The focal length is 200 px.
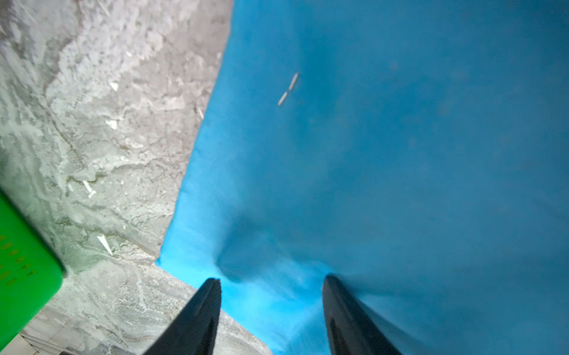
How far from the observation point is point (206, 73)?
0.244 ft

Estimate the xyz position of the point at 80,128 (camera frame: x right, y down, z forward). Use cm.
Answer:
(-10.6, -2.4, 10.8)

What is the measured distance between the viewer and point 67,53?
3.58 inches

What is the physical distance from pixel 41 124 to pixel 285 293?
17.0cm

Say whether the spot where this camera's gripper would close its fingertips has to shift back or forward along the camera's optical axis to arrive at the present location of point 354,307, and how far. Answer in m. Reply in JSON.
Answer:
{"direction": "back", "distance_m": 0.024}

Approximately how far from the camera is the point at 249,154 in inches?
3.24

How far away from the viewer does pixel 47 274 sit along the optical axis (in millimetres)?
185

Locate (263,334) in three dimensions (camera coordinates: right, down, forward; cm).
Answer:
(-0.8, 10.3, 13.8)

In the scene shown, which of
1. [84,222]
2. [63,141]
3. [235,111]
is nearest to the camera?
[235,111]

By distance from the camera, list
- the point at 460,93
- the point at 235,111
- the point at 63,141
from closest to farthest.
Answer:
the point at 460,93 → the point at 235,111 → the point at 63,141

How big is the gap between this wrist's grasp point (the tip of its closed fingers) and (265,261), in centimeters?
1.5

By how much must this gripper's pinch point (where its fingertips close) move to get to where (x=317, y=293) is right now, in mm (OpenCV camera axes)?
(21, 8, 10)

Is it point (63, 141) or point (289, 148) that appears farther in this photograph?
point (63, 141)

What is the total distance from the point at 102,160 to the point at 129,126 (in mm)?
35

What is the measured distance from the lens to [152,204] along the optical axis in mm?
116

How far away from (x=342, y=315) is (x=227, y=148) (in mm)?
74

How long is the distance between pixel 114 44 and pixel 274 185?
3.36 inches

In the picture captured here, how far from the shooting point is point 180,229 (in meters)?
0.117

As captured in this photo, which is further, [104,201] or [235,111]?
[104,201]

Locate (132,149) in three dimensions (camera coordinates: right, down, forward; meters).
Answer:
(-0.074, -0.012, 0.103)

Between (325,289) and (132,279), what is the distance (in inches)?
6.38

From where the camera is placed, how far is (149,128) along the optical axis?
0.094 metres

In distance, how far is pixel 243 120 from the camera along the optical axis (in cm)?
7.6

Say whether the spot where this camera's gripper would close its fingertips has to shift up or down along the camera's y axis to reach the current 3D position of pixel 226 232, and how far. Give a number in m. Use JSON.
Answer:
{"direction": "up", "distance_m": 0.023}

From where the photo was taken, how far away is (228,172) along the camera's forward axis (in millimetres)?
89

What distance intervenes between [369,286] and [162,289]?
15.0cm

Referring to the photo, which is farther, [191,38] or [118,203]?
[118,203]
